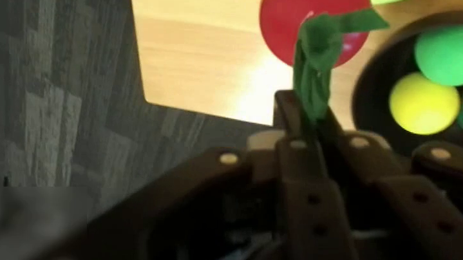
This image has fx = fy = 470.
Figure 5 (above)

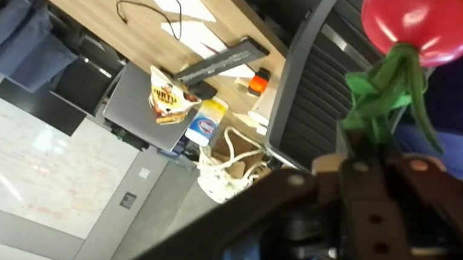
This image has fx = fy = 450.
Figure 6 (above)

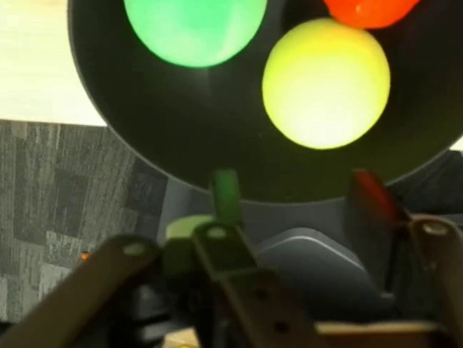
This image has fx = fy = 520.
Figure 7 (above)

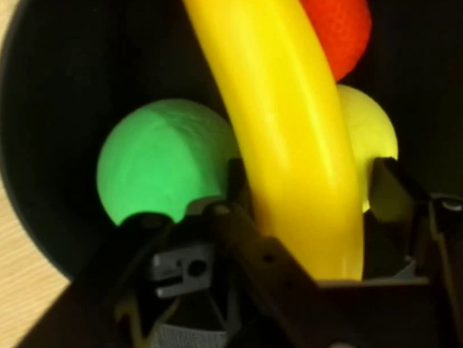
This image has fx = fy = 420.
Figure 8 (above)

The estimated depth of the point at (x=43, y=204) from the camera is sixteen centimetres.
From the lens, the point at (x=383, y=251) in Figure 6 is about eight centimetres away.
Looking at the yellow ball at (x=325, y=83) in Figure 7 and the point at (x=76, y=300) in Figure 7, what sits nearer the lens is the point at (x=76, y=300) in Figure 7.
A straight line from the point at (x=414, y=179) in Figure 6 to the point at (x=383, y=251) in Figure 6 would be three centimetres long.
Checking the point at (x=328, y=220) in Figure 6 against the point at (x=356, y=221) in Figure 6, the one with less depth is the point at (x=356, y=221) in Figure 6.
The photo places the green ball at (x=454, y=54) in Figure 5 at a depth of thirty-seven centimetres.
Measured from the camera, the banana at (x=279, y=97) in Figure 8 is thirteen centimetres away.
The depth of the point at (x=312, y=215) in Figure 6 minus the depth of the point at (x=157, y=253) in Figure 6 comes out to two centimetres.
